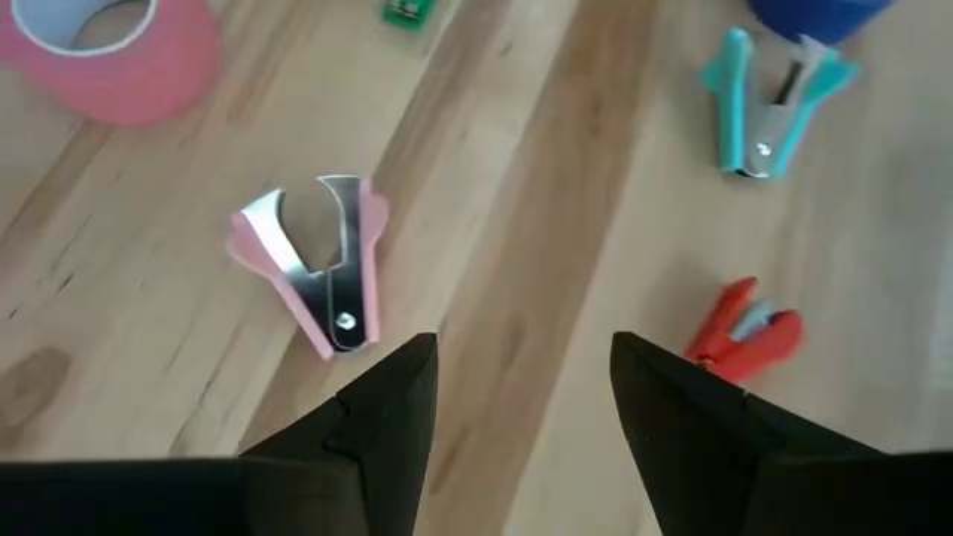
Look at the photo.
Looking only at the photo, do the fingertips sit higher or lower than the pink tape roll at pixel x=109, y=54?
Lower.
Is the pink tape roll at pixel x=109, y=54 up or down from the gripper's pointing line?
Up.
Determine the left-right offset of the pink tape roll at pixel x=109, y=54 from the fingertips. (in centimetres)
12.6cm to the left.
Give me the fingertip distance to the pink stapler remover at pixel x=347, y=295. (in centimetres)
Roughly 7.1cm.
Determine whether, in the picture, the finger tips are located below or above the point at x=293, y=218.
Below.
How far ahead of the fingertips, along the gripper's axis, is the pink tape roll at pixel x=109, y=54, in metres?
Roughly 0.064m.
